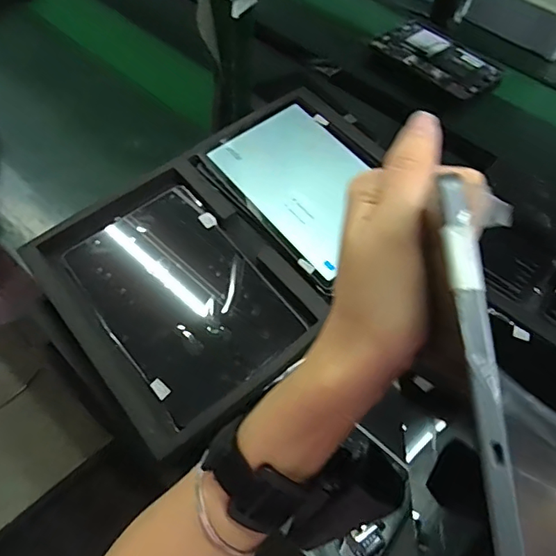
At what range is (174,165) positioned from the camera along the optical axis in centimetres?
63.7

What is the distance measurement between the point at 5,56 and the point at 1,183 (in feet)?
1.207

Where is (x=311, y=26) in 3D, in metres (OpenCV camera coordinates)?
(0.075, -0.564, 1.115)

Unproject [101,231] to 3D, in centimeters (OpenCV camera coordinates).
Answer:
(-21.2, -5.5, 59.7)

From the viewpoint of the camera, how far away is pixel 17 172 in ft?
2.872

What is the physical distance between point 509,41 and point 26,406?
1.569 meters

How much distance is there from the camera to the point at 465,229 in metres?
0.155

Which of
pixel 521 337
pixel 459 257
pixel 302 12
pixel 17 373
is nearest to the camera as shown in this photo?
pixel 459 257

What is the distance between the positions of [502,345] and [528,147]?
0.860 metres

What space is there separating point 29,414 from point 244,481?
1283 millimetres

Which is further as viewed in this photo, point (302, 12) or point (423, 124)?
point (302, 12)

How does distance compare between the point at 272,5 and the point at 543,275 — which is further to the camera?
the point at 272,5

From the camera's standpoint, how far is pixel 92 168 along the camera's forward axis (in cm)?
92.6

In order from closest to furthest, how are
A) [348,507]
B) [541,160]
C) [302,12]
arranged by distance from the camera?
1. [348,507]
2. [302,12]
3. [541,160]

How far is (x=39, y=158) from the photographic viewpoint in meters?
0.914

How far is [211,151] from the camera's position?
2.111 ft

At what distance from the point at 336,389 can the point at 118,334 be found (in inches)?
14.95

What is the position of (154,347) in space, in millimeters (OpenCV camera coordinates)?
(-130, 74, 526)

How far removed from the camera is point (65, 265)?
582mm

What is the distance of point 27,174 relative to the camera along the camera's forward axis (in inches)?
34.69

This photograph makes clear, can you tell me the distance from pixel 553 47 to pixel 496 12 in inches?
6.82

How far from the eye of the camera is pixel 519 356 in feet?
2.186

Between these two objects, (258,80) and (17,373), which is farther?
(17,373)
